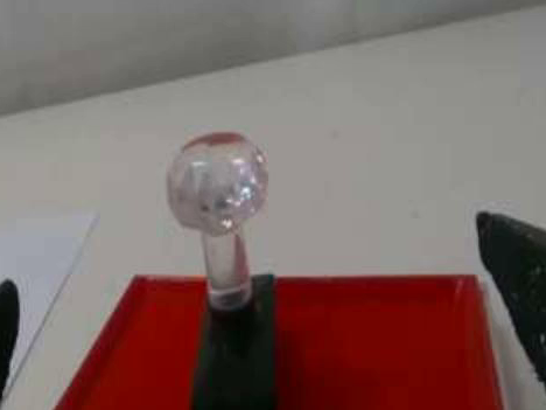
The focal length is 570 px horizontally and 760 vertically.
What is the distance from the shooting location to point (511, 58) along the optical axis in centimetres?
45.9

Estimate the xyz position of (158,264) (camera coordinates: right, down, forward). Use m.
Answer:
(-0.061, 0.023, 0.296)

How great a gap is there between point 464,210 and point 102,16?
38.2 centimetres

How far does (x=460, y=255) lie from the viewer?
0.266 meters

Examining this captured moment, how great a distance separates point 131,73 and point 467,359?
1.419 ft

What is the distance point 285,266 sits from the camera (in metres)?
0.276

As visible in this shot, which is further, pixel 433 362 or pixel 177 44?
pixel 177 44

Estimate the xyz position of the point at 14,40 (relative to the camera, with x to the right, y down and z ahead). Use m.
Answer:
(-0.259, -0.124, 0.539)

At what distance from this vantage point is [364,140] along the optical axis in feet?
1.249

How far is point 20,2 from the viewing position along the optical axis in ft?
1.728

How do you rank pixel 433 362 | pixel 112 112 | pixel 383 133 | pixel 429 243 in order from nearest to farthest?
pixel 433 362 → pixel 429 243 → pixel 383 133 → pixel 112 112

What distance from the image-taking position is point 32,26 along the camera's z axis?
0.535m

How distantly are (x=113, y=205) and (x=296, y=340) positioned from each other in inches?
7.10

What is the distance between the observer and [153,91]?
52.6cm

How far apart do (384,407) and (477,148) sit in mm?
195

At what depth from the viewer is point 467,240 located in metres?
0.276

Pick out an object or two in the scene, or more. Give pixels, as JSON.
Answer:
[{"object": "stamp", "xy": [229, 290]}]

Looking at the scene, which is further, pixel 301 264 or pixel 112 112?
pixel 112 112
